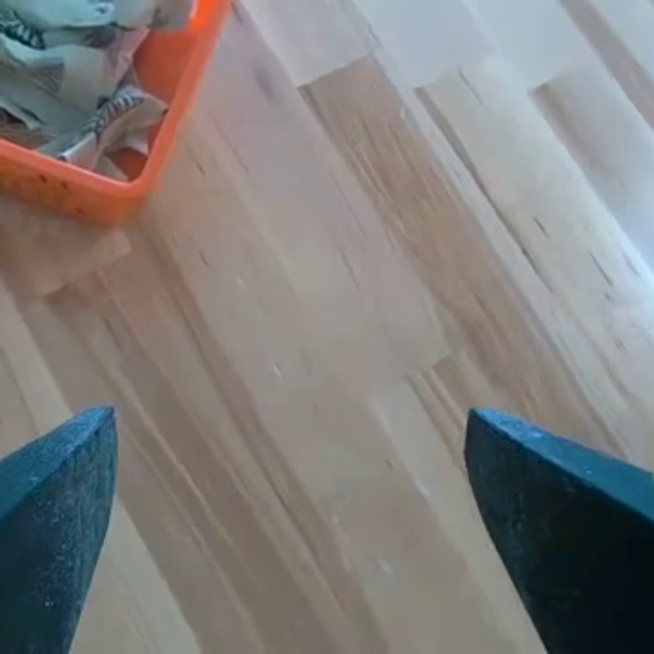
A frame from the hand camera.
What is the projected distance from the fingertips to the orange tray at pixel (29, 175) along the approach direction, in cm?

Roughly 8.0 cm.

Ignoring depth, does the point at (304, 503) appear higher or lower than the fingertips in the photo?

Lower.

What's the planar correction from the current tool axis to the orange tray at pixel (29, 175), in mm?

Left: 73 mm, then up: 37 mm.

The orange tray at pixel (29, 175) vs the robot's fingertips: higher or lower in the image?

Higher.

